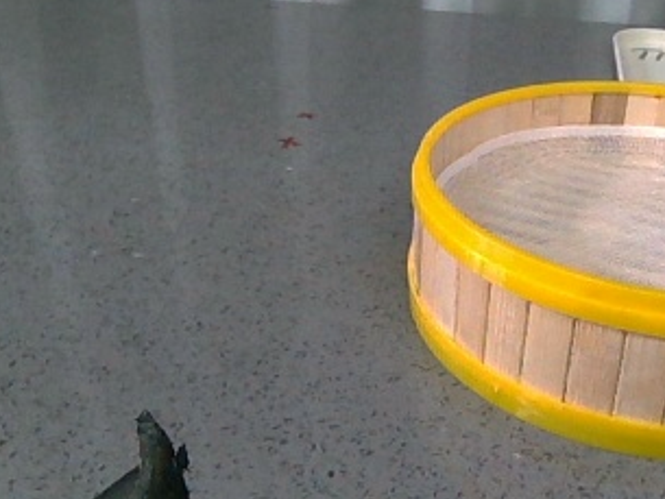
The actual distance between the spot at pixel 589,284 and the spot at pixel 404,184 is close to 23 cm.
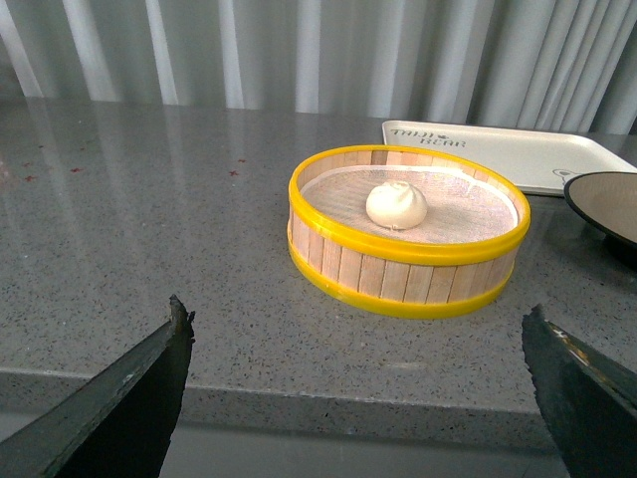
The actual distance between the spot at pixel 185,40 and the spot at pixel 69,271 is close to 59 cm.
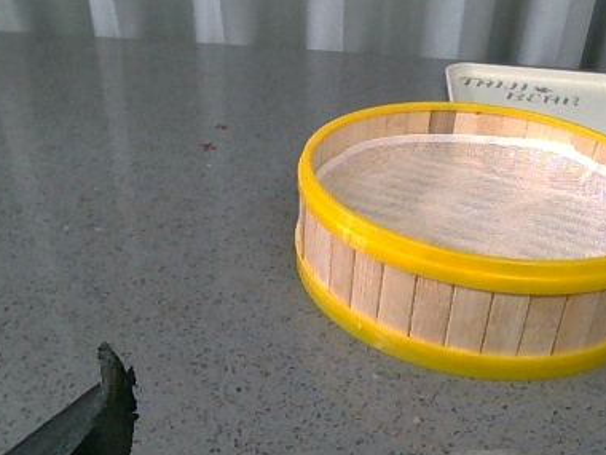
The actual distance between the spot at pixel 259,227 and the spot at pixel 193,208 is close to 5 cm.
